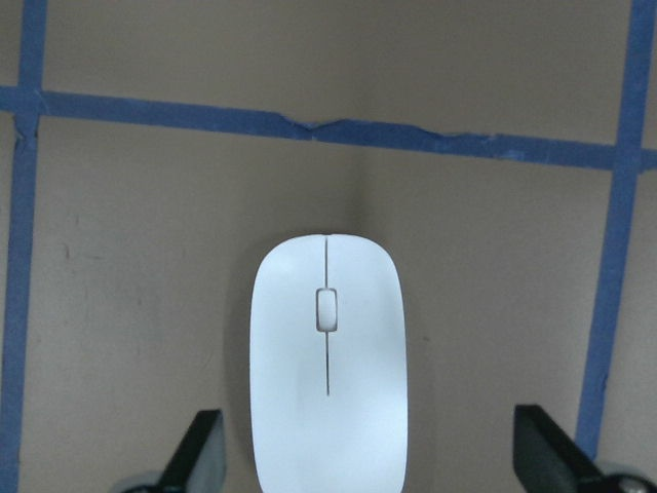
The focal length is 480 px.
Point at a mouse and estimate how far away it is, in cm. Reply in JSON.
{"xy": [326, 339], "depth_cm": 17.6}
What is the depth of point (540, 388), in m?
0.194
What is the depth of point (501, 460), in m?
0.197
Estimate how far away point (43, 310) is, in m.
0.199
